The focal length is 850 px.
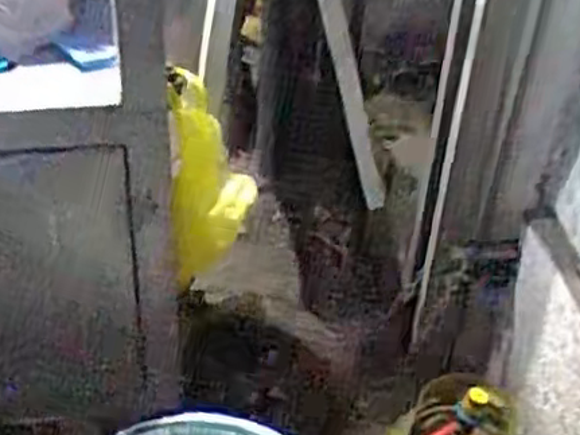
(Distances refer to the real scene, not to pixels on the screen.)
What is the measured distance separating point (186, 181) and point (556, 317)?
0.731m

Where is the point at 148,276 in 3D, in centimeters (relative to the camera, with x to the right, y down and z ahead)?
(-29.0, 12.1, 172.3)

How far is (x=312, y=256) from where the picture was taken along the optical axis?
237.4cm

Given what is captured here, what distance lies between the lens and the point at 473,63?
1927mm

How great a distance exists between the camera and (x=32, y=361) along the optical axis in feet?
4.280

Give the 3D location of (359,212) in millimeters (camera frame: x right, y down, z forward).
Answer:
(181, -12, 2286)

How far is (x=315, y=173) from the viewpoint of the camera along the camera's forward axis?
2.237 meters

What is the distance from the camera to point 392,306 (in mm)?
1912

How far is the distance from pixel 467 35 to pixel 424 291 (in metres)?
0.548

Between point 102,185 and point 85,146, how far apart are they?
7.6cm

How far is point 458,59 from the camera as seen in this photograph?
200.5 centimetres

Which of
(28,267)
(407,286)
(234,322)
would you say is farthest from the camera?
(407,286)

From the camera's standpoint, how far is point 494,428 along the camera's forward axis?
1.614 meters

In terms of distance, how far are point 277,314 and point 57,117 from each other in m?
0.718

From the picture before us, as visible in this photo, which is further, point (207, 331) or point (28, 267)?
point (207, 331)

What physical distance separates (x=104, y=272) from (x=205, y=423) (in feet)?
0.879

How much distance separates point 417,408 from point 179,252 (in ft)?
1.779

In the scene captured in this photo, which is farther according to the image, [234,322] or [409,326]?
[409,326]

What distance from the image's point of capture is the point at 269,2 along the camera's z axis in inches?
92.34

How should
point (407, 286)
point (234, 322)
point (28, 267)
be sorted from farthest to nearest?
point (407, 286) > point (234, 322) > point (28, 267)

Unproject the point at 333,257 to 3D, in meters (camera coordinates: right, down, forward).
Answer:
(0.114, 0.111, 2.336)

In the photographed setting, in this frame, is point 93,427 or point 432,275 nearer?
point 93,427

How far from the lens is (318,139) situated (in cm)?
211.5
